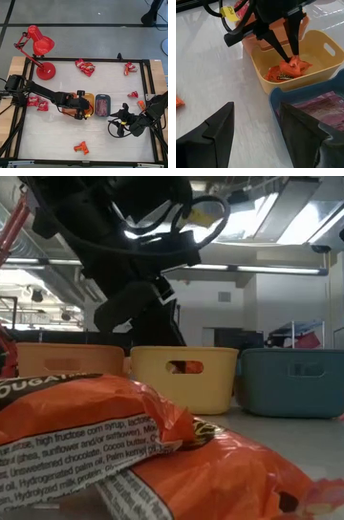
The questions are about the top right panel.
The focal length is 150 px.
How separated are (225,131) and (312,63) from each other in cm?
30.0

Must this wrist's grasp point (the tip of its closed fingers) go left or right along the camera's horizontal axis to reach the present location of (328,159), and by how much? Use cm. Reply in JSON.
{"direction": "right", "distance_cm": 2.6}

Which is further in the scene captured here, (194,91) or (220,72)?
(220,72)

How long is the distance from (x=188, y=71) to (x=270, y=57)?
0.198 metres

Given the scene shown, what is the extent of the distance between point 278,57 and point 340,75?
0.407ft

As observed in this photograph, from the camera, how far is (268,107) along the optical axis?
286 mm

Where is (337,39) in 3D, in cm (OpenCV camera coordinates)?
(18.8, -10.8, 38.7)

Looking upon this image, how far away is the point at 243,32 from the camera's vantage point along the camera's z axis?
24.7 centimetres

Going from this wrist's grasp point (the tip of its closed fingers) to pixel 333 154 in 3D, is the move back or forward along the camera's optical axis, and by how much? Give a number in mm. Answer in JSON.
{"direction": "back", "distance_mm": 53}

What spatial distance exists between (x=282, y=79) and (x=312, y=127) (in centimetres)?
22.5

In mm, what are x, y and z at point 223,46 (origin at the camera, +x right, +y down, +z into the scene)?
(-98, -99, 397)

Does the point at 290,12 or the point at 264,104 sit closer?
the point at 290,12

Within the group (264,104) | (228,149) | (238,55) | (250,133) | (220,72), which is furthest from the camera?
(238,55)

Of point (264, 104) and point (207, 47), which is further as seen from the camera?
point (207, 47)

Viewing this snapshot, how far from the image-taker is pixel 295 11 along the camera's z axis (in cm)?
23.2

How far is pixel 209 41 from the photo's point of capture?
0.415m

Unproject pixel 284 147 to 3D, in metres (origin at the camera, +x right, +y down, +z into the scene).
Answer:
(0.038, 0.100, 0.243)

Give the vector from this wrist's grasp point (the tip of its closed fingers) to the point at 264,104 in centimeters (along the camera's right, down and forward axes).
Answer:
(0.8, 2.0, 18.0)

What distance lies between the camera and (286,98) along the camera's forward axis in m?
0.265

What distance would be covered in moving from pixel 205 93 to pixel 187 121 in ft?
0.215

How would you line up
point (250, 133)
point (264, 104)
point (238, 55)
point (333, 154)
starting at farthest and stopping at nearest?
point (238, 55) → point (264, 104) → point (250, 133) → point (333, 154)

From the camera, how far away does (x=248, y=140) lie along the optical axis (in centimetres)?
25.1

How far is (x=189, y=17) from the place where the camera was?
50.2cm

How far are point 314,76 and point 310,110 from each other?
0.187 ft

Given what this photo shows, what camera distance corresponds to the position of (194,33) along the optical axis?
443mm

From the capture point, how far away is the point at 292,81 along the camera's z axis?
247mm

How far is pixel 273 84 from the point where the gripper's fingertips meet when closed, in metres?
0.135
